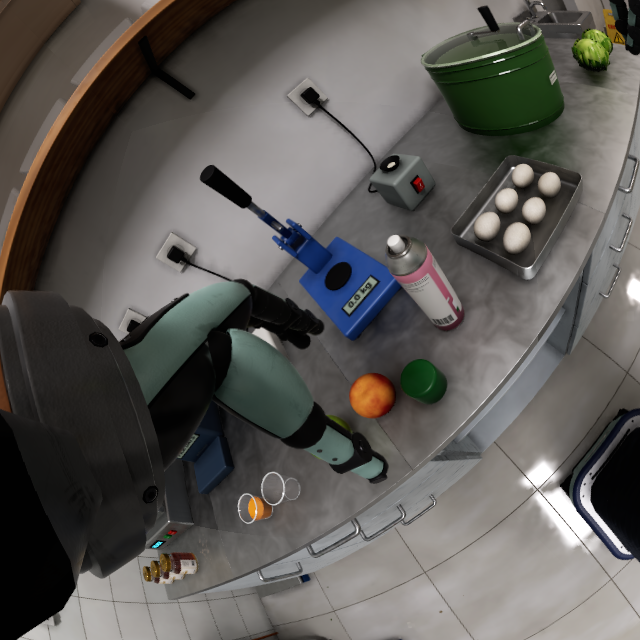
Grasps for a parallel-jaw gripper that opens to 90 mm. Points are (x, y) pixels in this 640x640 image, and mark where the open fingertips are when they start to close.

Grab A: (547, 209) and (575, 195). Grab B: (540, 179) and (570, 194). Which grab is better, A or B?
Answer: B

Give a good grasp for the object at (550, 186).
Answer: [[536, 200], [562, 180]]

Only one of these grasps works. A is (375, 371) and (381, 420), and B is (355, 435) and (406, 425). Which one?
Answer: A

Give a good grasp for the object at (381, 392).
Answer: [[363, 423], [386, 370]]

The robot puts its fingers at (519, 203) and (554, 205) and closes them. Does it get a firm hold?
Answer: No

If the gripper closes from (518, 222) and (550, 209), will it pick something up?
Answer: Yes

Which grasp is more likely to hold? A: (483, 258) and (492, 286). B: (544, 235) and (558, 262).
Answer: B

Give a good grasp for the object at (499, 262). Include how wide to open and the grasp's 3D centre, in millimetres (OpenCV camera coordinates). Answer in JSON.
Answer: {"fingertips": [[541, 246], [551, 266]], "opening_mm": 41, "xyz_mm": [345, -97, 318]}

